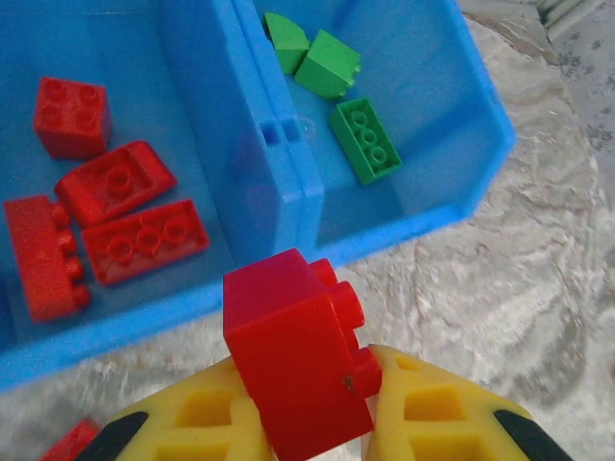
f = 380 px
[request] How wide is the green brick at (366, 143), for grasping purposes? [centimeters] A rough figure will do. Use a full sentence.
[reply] The span of the green brick at (366, 143) from edge to edge is 4 cm.
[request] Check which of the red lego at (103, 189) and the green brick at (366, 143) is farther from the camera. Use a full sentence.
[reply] Of the red lego at (103, 189) and the green brick at (366, 143), the one farther from the camera is the green brick.
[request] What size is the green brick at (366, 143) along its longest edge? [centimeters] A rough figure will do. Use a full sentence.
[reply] End to end, the green brick at (366, 143) spans about 7 cm.
